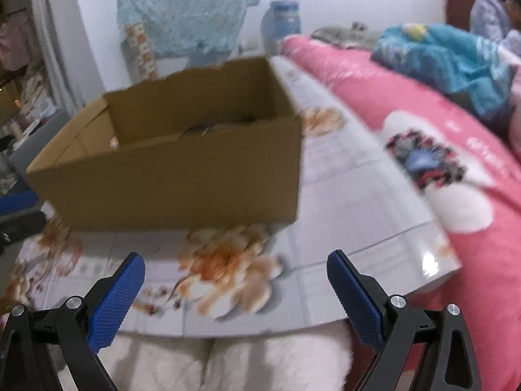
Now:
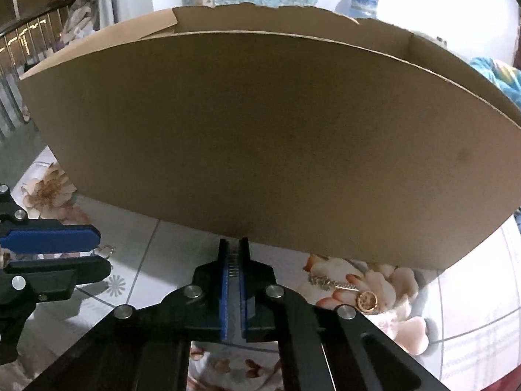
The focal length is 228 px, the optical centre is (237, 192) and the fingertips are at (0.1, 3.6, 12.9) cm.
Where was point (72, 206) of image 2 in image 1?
[69, 238]
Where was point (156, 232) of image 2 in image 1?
[115, 238]
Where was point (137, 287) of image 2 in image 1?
[108, 266]
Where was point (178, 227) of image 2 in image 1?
[128, 233]
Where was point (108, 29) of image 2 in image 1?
[64, 127]
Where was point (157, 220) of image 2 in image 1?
[115, 233]
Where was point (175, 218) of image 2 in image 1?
[126, 229]
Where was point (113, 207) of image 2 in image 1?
[92, 232]
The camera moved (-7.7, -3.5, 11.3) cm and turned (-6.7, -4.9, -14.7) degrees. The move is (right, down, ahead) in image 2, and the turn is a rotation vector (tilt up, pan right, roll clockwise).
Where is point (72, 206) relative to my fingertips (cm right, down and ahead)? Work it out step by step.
In image 1: (69, 238)
Lens distortion: large, but it has little effect on this depth
Corrected for the turn = (69, 238) rotated by (6.7, 4.9, 14.7) degrees = (96, 170)
Shift in y = 170 - 206 = -36 px
Pixels from centre = 170 - 192 = -22 px
Depth = (focal length * move down - pixels from centre * move ahead) / shift = (228 * (-3.5) - (-22) * 11.3) / (-36) = (-798 - (-248.6)) / (-36) = -549.4 / (-36) = 15.3 cm
Right of the camera ~ -13.7 cm
Down from the camera ~ 1.1 cm
Offset = (right, down, depth) - fingertips = (-13.7, 1.1, 15.3) - (0.1, 3.6, 12.9) = (-13.8, -2.5, 2.4) cm
Between the fingers? no
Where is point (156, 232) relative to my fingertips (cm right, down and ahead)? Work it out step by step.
In image 1: (115, 238)
Lens distortion: large, but it has little effect on this depth
Corrected for the turn = (115, 238) rotated by (6.7, 4.9, 14.7) degrees = (136, 181)
Shift in y = 181 - 232 = -51 px
Pixels from centre = 181 - 192 = -11 px
Depth = (focal length * move down - pixels from centre * move ahead) / shift = (228 * (-3.5) - (-11) * 11.3) / (-51) = (-798 - (-124.3)) / (-51) = -673.7 / (-51) = 13.2 cm
Right of the camera ~ -4.9 cm
Down from the camera ~ 2.5 cm
Offset = (right, down, depth) - fingertips = (-4.9, 2.5, 13.2) - (0.1, 3.6, 12.9) = (-5.0, -1.1, 0.3) cm
Between the fingers? no
